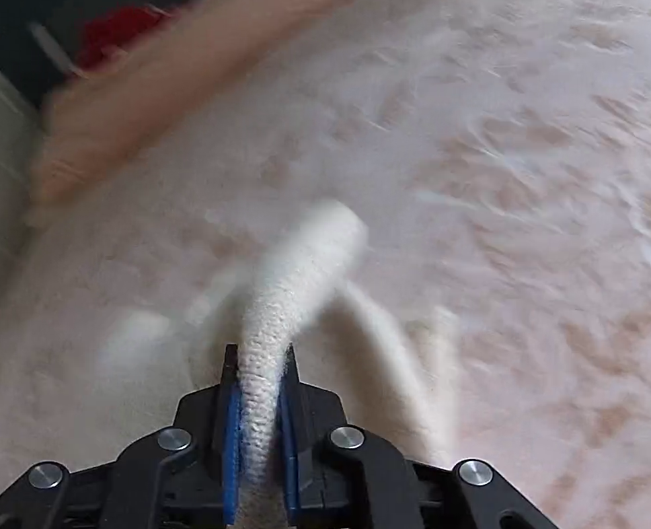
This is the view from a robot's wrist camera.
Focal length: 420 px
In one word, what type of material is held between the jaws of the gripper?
Fabric
the spot at pixel (436,235) further from lens than the spot at pixel (56,114)
No.
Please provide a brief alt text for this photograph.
Gripper pinching cream fabric over patterned surface
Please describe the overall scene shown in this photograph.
A black gripper with blue-lined jaws pinches a piece of soft, cream-coloured fabric above a pale pink surface with a mottled tan and white pattern. The image is blurred in places, and what appears to be a person's bare limb is visible at the upper left, near something red.
How much distance lies between the point near (559,153) and the spot at pixel (354,499), point to point? Use meters. Leave out the unit.
0.305
What's the distance between the spot at pixel (436,235) and the spot at pixel (526,489)? Use meters. Leave out the unit.
0.186
Is the point near (559,153) more than 0.7 metres from where the picture was taken?
No.
